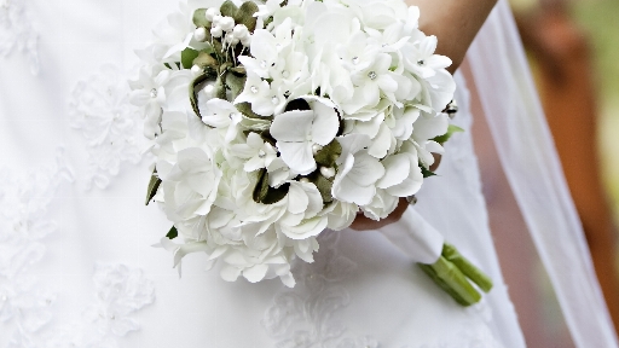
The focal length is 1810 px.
I'd like the distance from the camera to the bouquet of white flowers at pixel (296, 126). Use centimetres.
113.6 centimeters.

